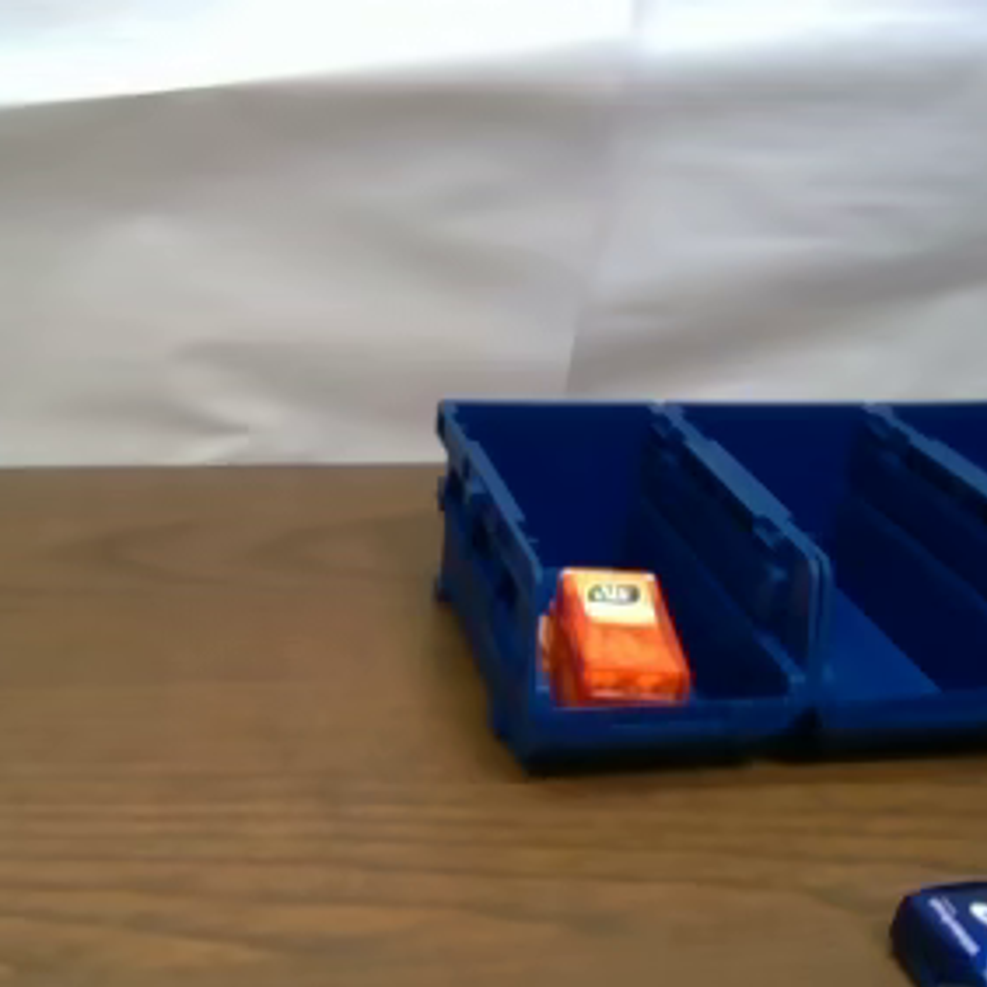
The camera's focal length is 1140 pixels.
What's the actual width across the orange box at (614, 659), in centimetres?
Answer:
4 cm wide.
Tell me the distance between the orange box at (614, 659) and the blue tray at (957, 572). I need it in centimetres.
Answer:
It's about 16 cm.
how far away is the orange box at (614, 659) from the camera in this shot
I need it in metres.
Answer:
Close to 0.39 m.
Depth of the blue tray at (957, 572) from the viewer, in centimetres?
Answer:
Roughly 44 cm from the viewpoint.
